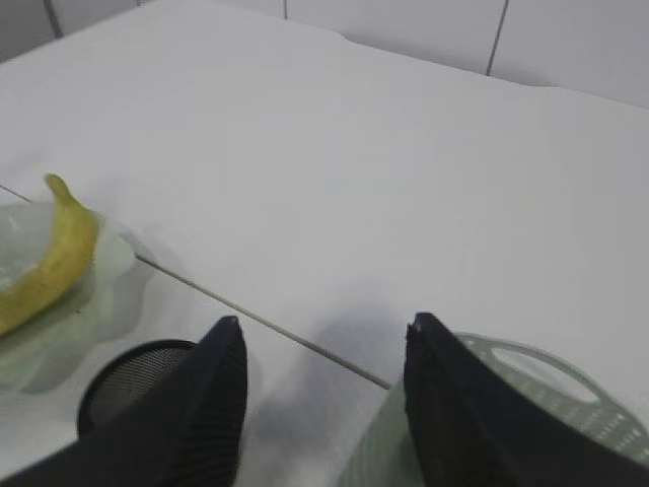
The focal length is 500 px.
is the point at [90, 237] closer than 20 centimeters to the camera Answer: No.
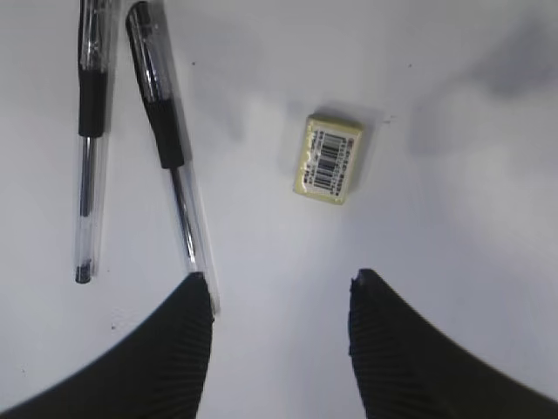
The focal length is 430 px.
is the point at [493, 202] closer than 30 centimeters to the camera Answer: Yes.
